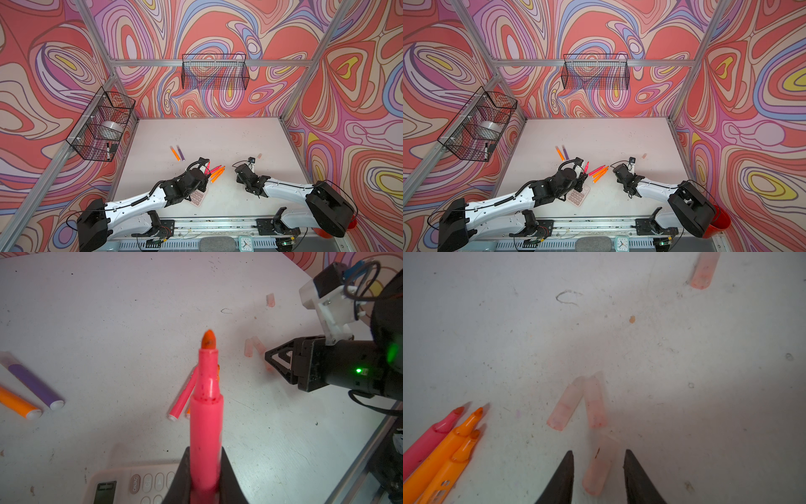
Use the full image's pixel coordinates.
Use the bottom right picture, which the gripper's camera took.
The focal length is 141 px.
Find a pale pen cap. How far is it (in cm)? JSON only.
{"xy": [597, 472], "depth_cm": 11.2}
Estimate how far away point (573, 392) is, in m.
0.125
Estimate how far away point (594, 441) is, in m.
0.118
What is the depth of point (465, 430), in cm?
12.8
